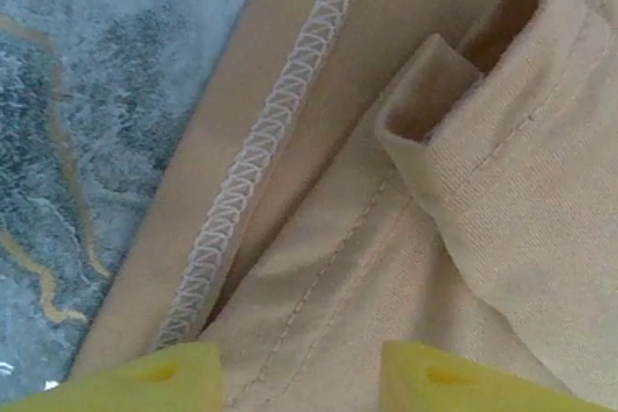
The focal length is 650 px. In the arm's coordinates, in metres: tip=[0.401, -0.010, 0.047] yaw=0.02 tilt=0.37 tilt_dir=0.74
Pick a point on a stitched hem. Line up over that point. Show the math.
Stitched hem: at (316, 69)
Where the gripper would land: (255, 289)
Gap right in the picture ~ 0.011 m
Gap up in the picture ~ 0.041 m
Picture right, in the arm's axes = (cos(yaw), sin(yaw)) = (cos(0.02), sin(0.02)) = (1.000, 0.020)
Picture up, in the arm's axes = (-sin(yaw), cos(yaw)) = (-0.020, 1.000)
Move = gap right * picture right + gap up * picture up = 0.011 * (1.000, 0.020) + 0.041 * (-0.020, 1.000) = (0.010, 0.041) m
New position = tip + move = (0.401, -0.010) + (0.010, 0.041) = (0.411, 0.031) m
Distance to move = sqrt(0.010**2 + 0.041**2) = 0.042 m
Lined up before moving (within 0.02 m)? 0.042 >= 0.02, so no
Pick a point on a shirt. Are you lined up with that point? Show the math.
Shirt: at (579, 151)
Where the gripper would land: (255, 289)
Gap right in the picture ~ 0.053 m
Gap up in the picture ~ 0.027 m
Picture right, in the arm's axes = (cos(yaw), sin(yaw)) = (cos(0.02), sin(0.02)) = (1.000, 0.020)
Picture up, in the arm's axes = (-sin(yaw), cos(yaw)) = (-0.020, 1.000)
Move = gap right * picture right + gap up * picture up = 0.053 * (1.000, 0.020) + 0.027 * (-0.020, 1.000) = (0.052, 0.028) m
New position = tip + move = (0.401, -0.010) + (0.052, 0.028) = (0.453, 0.018) m
Distance to move = sqrt(0.052**2 + 0.028**2) = 0.059 m
Lined up (within 0.02 m)? 0.059 >= 0.02, so no
